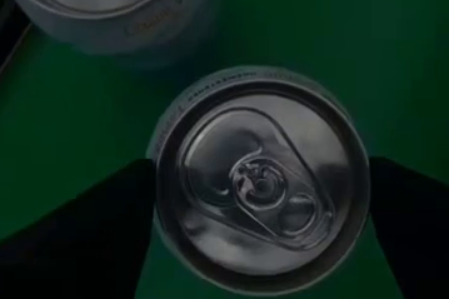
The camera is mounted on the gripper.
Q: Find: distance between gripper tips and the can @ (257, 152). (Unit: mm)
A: Approximately 11 millimeters.
